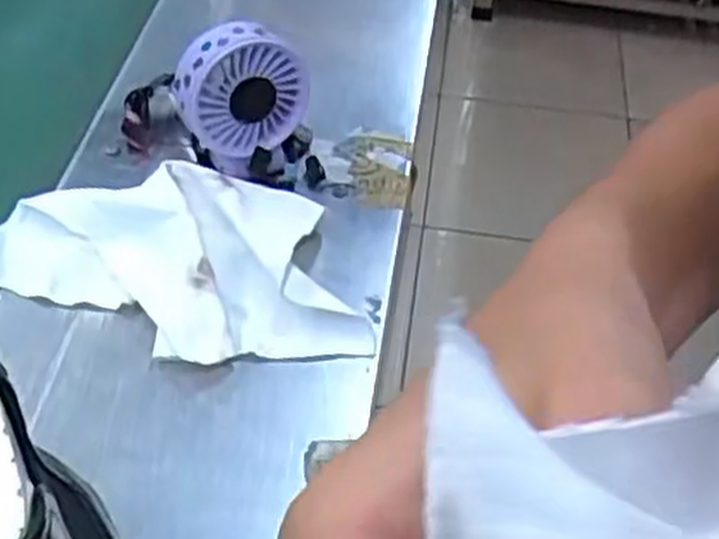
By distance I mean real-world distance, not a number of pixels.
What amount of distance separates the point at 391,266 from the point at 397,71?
22.3 cm

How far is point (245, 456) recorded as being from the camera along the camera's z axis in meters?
0.493

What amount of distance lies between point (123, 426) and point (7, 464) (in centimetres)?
19.4

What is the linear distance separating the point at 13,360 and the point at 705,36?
5.923ft

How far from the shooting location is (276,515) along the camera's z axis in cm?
47.1

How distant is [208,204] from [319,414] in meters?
0.153

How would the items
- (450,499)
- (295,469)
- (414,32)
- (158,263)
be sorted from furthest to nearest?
1. (414,32)
2. (158,263)
3. (295,469)
4. (450,499)

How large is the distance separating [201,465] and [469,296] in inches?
42.25

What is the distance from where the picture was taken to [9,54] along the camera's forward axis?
35.20 inches

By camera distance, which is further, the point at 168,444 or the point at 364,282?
the point at 364,282

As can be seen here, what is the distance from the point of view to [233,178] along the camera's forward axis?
585 mm

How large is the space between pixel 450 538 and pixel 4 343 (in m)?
0.480

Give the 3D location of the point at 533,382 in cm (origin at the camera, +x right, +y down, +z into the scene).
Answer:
(3.1, 2.0, 16.3)

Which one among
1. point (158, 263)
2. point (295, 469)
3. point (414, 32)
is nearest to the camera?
point (295, 469)

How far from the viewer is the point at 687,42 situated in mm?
1960

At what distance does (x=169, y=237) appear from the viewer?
1.797 feet

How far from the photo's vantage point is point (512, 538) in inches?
4.22

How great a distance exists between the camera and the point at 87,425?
500mm

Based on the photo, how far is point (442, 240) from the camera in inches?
62.46

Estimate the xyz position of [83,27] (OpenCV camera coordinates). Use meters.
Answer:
(-0.283, -0.249, 0.955)

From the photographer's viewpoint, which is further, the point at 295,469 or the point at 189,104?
the point at 189,104

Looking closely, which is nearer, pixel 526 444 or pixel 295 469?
pixel 526 444

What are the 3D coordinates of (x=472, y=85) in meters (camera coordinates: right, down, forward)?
(0.246, -0.402, 1.997)
